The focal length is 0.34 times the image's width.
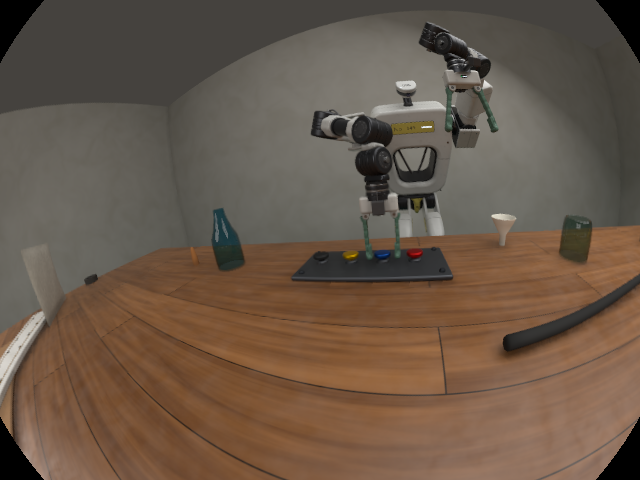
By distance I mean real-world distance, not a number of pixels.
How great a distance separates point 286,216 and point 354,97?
1.608m

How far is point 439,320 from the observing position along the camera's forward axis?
13.13 inches

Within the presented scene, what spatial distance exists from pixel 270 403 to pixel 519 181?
2753mm

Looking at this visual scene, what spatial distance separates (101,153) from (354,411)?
3806mm

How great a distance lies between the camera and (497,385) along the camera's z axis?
17.2cm

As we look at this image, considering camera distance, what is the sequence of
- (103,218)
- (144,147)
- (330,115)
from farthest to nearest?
(144,147) → (103,218) → (330,115)

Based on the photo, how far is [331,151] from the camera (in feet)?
7.402

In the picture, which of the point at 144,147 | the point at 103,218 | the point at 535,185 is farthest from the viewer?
the point at 144,147

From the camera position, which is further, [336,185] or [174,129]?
[174,129]

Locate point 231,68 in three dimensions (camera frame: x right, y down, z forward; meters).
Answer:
(-1.246, -2.414, 2.265)

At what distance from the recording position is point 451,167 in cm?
188.7

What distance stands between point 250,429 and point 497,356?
0.348m

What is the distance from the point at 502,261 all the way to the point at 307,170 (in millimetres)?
2221

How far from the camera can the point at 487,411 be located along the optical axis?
145 millimetres

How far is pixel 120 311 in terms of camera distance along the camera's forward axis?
48.5cm

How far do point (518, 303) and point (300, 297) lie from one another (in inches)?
19.04

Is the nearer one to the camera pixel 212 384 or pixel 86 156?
pixel 212 384

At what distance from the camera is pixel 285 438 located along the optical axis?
17.7cm

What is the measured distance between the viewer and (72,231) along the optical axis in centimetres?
151.5

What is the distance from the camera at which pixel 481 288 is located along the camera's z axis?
1.262 ft

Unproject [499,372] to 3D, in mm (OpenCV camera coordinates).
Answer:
(242, 179, 188)

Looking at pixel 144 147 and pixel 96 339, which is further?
pixel 144 147

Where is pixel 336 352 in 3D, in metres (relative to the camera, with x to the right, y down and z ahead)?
(0.026, 0.177, 0.315)
